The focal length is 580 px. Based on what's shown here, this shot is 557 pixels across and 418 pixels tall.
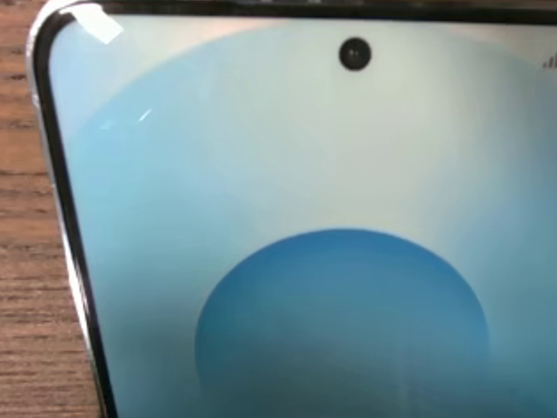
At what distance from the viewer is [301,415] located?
75 mm

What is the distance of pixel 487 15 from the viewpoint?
6.1 centimetres

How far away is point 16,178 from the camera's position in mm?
79

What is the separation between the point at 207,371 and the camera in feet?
0.24

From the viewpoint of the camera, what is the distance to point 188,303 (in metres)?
0.07

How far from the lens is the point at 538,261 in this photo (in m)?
0.07

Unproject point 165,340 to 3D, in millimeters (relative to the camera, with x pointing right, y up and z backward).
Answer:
(-14, -17, -73)

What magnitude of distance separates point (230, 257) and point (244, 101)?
1.8cm

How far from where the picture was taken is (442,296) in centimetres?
6.8

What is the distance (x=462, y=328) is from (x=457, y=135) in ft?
0.08

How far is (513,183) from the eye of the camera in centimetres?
6.3

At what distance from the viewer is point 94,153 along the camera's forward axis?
6.6cm

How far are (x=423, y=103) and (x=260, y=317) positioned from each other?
3.2 centimetres

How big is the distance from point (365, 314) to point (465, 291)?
0.01 m

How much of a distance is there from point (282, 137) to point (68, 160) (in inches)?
0.95

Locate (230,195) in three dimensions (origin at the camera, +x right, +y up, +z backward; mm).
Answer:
(-5, 1, -66)

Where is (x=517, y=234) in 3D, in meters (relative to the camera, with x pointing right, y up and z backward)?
(0.028, -0.003, -0.065)
